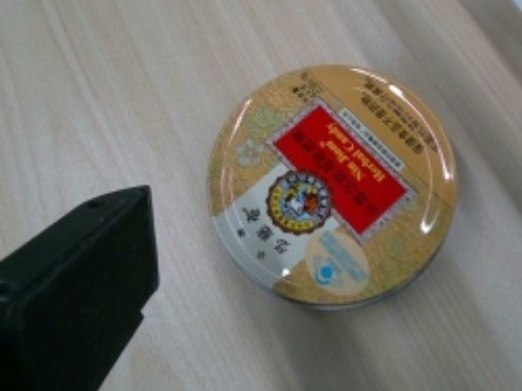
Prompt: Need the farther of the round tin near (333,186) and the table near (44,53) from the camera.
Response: The table

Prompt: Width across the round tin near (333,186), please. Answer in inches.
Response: 2.7 inches

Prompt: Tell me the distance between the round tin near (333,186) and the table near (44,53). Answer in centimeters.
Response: 12.8 centimeters

